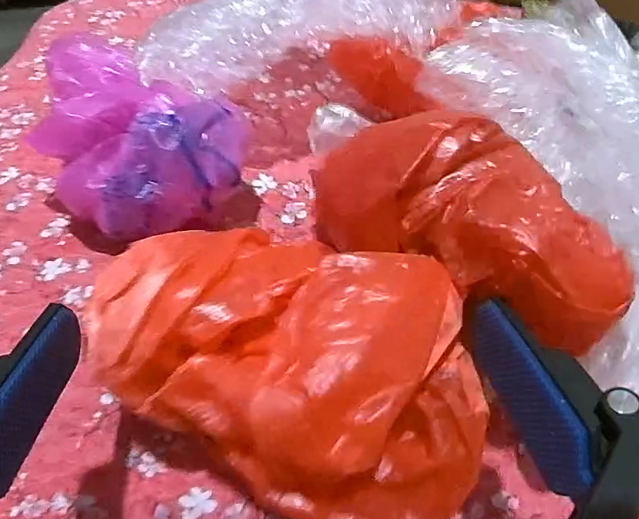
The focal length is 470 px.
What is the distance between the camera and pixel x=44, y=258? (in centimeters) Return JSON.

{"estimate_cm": 17.2}

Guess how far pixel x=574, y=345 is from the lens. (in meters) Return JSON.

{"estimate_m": 0.113}

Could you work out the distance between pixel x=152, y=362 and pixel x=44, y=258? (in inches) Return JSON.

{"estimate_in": 4.2}

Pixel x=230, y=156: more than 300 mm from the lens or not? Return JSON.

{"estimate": false}

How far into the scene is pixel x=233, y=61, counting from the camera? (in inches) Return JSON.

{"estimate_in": 7.7}

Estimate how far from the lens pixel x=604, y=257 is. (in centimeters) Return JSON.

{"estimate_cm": 10.8}

